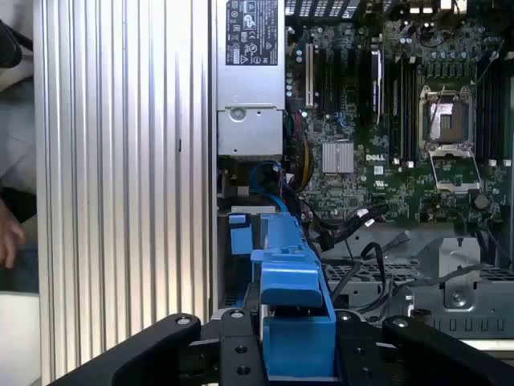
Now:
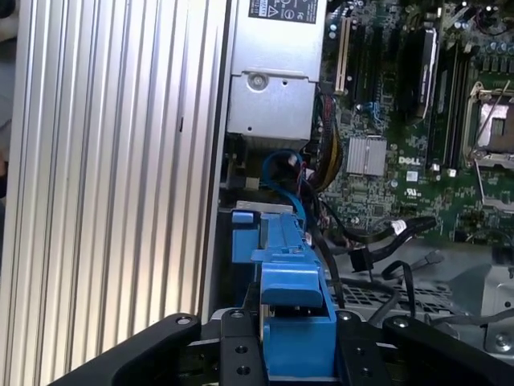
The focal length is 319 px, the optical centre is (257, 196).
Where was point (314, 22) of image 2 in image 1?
[276, 64]
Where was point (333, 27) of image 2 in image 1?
[299, 52]
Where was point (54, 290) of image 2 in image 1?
[85, 296]
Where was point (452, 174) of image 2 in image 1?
[411, 166]
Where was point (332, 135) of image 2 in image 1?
[303, 145]
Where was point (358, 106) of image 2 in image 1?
[327, 116]
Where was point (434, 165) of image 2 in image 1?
[395, 159]
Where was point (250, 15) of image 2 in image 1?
[226, 64]
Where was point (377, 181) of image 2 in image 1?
[350, 177]
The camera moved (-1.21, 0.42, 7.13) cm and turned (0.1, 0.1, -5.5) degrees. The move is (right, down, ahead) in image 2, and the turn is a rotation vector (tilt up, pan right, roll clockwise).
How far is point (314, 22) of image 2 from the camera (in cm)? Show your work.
Match in image 1: (276, 64)
Lens distortion: small
Without the rotation = (276, 64) rotated by (-0.1, -0.1, 5.5) degrees = (288, 67)
Parallax in y = 67 - 22 = 45 px
Pixels from centre = 67 - 196 = -129 px
Depth = (focal length * move down - pixels from centre * move ahead) / parallax = (319 * 0.42 - (-129) * 7.13) / 45 = (133.98 - (-919.77)) / 45 = 1053.75 / 45 = 23.4 cm
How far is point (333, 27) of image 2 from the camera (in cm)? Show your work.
Match in image 1: (299, 52)
Lens distortion: small
Without the rotation = (299, 52) rotated by (-0.1, -0.1, 5.5) degrees = (312, 57)
Parallax in y = 57 - 27 = 30 px
Pixels from centre = 57 - 196 = -139 px
Depth = (focal length * move down - pixels from centre * move ahead) / parallax = (319 * 0.42 - (-139) * 7.13) / 30 = (133.98 - (-991.07)) / 30 = 1125.05 / 30 = 37.5 cm
